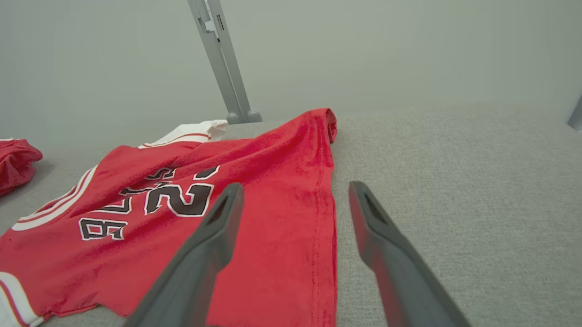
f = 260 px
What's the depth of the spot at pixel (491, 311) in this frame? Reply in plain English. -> From the viewpoint of this photo, the spot at pixel (491, 311) is 18.5 cm away.
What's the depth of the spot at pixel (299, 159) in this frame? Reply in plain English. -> From the viewpoint of this photo, the spot at pixel (299, 159) is 33.0 cm away.
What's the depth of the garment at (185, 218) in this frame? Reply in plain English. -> From the viewpoint of this photo, the garment at (185, 218) is 29.2 cm away.
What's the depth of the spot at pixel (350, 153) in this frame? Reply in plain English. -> From the viewpoint of this photo, the spot at pixel (350, 153) is 35.0 cm away.
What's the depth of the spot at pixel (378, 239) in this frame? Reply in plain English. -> From the viewpoint of this photo, the spot at pixel (378, 239) is 8.1 cm away.
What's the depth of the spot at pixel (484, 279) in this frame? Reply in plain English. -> From the viewpoint of this photo, the spot at pixel (484, 279) is 20.1 cm away.
